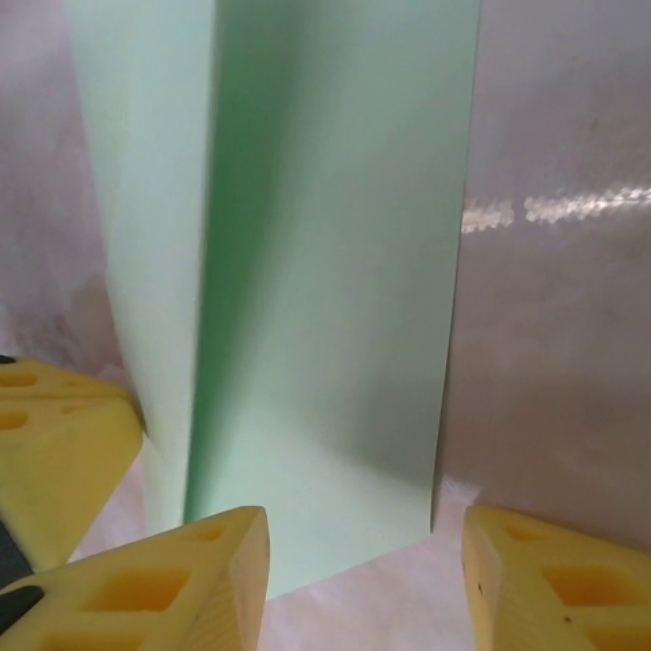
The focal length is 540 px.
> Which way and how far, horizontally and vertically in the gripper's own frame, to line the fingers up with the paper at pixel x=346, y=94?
Go 0.3 centimetres to the left and 7.0 centimetres up.
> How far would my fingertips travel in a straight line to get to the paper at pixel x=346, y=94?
That's about 7.3 centimetres.
